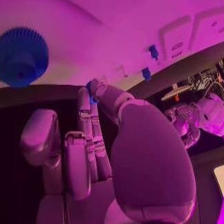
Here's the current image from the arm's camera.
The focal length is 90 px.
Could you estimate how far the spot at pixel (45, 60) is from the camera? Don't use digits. Seven centimetres.
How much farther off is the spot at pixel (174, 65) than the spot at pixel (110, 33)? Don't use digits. Fifteen centimetres.
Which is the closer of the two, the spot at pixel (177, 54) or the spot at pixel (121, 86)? The spot at pixel (177, 54).
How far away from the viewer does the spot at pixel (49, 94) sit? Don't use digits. Seventeen centimetres.
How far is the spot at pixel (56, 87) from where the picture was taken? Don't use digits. Sixteen centimetres.
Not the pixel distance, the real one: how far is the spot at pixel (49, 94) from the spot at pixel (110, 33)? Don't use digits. Fifteen centimetres.
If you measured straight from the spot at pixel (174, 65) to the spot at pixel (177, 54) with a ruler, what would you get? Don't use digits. Eight centimetres.
